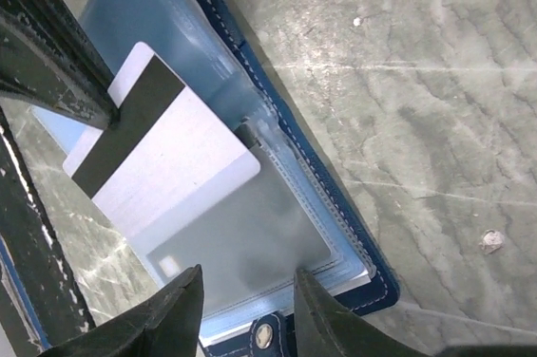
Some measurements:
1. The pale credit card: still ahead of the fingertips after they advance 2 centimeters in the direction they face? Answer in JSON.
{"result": true}
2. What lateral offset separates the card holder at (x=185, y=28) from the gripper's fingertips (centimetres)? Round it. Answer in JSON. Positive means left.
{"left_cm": 2}
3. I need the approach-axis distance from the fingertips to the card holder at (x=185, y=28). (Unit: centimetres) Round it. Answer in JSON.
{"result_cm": 6}
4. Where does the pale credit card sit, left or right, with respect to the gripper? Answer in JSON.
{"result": "left"}
